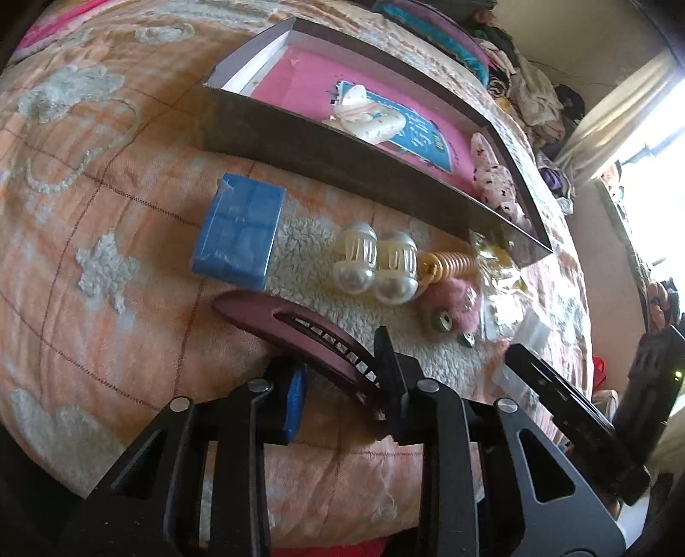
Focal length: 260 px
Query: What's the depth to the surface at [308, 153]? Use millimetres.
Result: ~127 millimeters.
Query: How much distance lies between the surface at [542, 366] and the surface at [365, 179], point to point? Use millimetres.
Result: ~173 millimeters.
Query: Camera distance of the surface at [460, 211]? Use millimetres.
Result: ~158 millimeters.
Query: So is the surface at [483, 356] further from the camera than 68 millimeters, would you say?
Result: Yes.
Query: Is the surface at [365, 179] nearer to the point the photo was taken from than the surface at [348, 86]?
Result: Yes.
